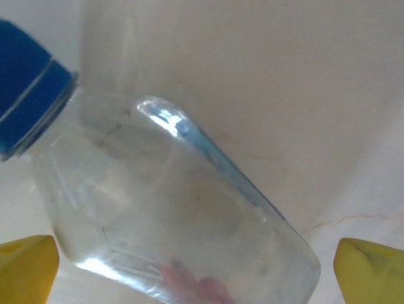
Prompt: What's the horizontal offset of the blue cap near (11, 85) from the tool tip in this view? (in centimeters)
Response: Just about 4.9 cm left.

Prompt: Which way in the onboard image, up or down, gets the tool pointing at the blue cap near (11, 85)?
Response: Move the hand up.

